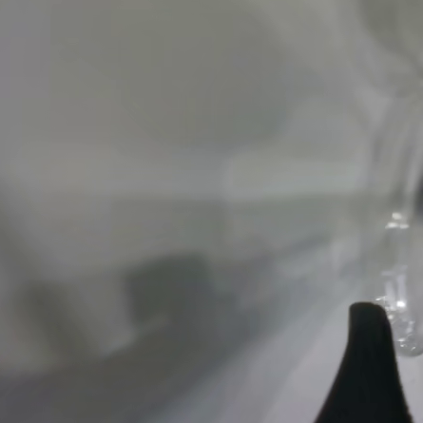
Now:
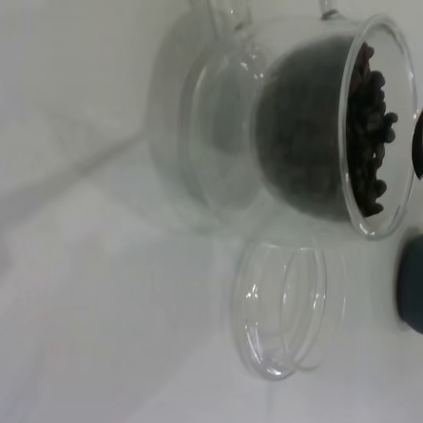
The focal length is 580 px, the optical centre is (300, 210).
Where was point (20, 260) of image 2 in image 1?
[14, 139]
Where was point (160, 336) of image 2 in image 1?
[277, 282]
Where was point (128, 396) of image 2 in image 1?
[235, 388]
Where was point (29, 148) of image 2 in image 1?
out of view
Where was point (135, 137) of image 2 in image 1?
out of view
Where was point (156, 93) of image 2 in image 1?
out of view
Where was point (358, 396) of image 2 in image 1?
out of view
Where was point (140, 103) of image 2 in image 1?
out of view
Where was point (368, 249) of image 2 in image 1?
out of view
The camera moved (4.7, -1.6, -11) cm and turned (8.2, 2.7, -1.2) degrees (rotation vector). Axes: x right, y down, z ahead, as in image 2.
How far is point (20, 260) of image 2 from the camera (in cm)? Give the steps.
Match in image 1: (14, 139)
Lens distortion: too large to triangulate
Estimated depth ≈ 19.2 cm
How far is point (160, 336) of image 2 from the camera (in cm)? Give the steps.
Match in image 1: (277, 282)
Lens distortion: small
With the camera's turn undone = (277, 282) rotated by (-8.2, -2.7, 1.2) degrees = (246, 368)
Parallax in x = 246 - 160 = 86 px
Pixels from centre = 246 - 300 = -54 px
Depth = (focal length * move right - pixels from centre * move ahead) / parallax = (580 * 4.7 - (-54) * (-11)) / 86 = (2726 - 594) / 86 = 2132 / 86 = 24.8 cm
